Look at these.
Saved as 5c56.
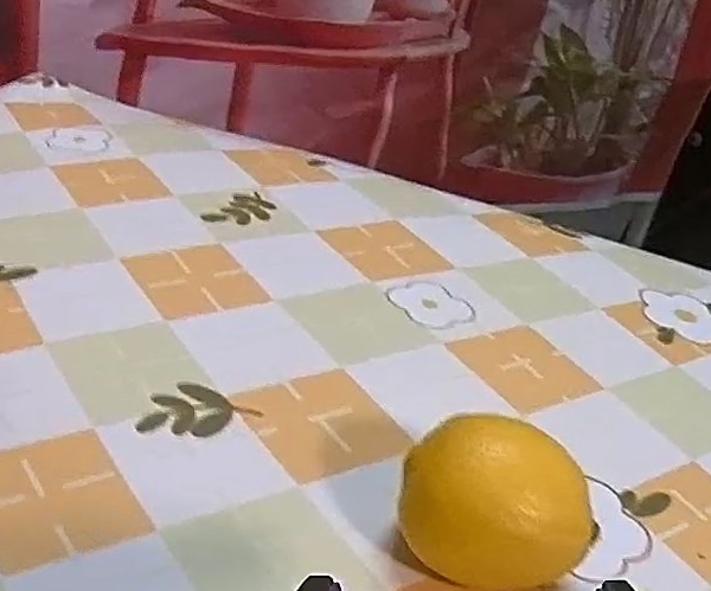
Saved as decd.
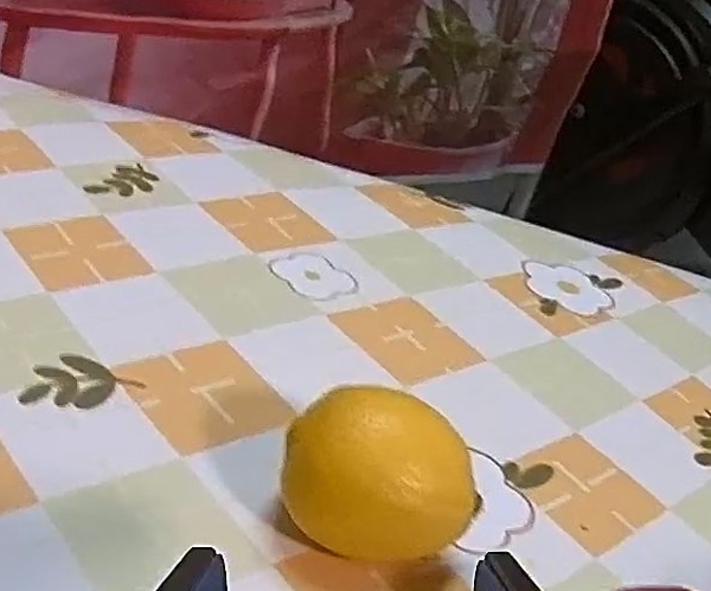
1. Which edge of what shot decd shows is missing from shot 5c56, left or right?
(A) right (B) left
(A)
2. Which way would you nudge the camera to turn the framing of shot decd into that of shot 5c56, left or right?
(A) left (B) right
(A)
